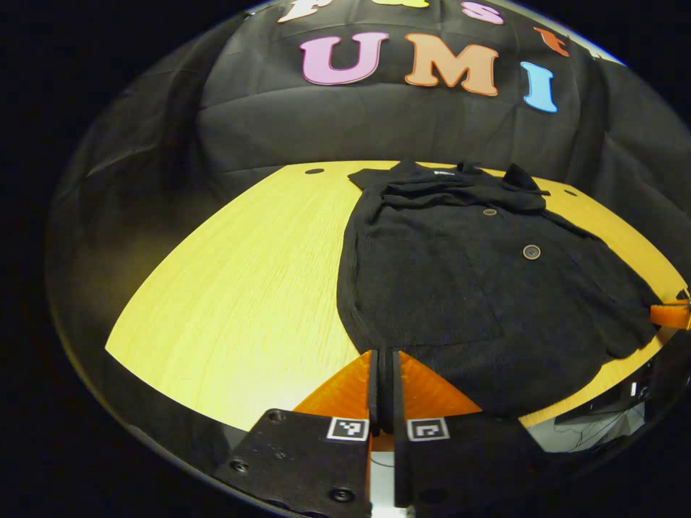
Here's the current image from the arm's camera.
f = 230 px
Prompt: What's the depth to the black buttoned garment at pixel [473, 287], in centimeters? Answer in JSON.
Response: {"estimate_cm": 16.9}

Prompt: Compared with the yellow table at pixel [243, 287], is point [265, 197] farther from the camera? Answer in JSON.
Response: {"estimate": true}

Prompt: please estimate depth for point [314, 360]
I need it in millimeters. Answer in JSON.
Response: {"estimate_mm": 138}

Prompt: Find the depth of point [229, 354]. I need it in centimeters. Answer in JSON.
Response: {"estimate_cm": 14.2}

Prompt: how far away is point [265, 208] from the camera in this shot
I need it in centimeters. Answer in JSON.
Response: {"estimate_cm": 36.9}

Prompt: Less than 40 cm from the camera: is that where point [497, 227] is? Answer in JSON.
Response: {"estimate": true}

